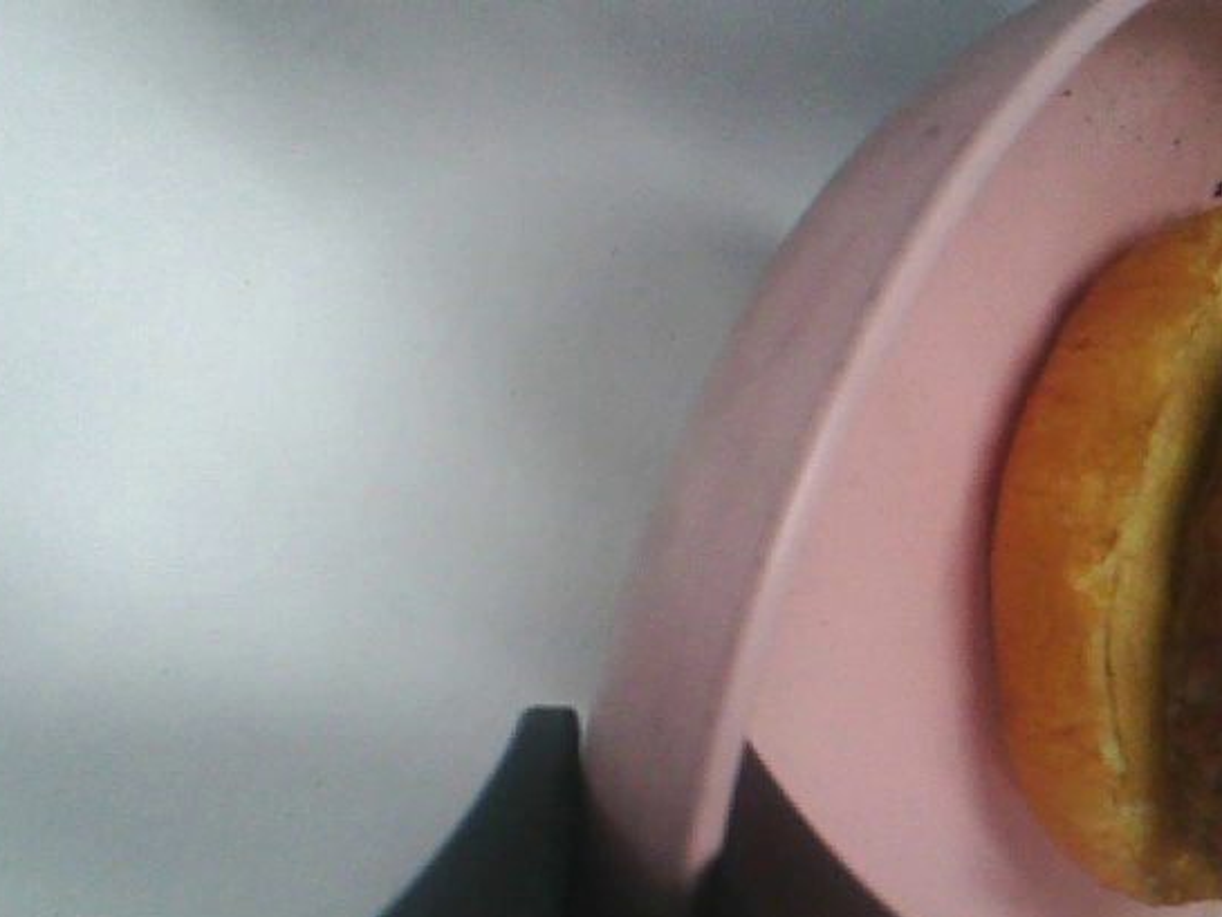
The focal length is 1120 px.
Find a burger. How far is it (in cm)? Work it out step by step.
Pixel: (1153, 584)
Opposite edges: (1161, 229), (1161, 904)
Size in pixels = 904 - 229 = 675 px
Physical size ≈ 8.4 cm
Distance = focal length * physical size / size in pixels = 1120 * 8.4 / 675 = 13.9 cm
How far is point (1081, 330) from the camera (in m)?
0.14
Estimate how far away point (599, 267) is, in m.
0.25
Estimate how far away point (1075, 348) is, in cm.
14.2
